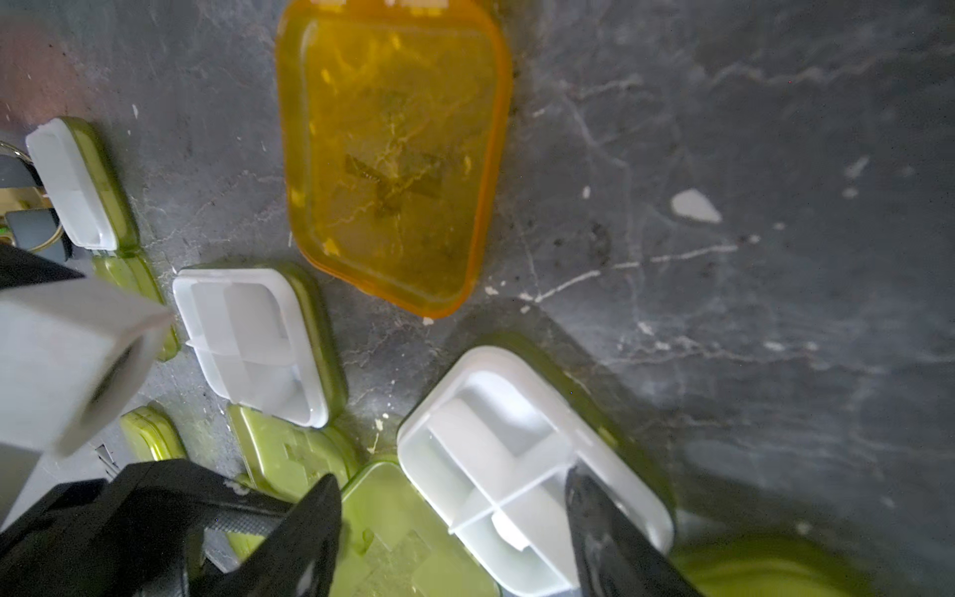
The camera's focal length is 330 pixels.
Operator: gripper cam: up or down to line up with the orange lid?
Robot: up
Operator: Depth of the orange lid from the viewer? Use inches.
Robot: 4.0
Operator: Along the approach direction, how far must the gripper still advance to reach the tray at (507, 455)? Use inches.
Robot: 0.4
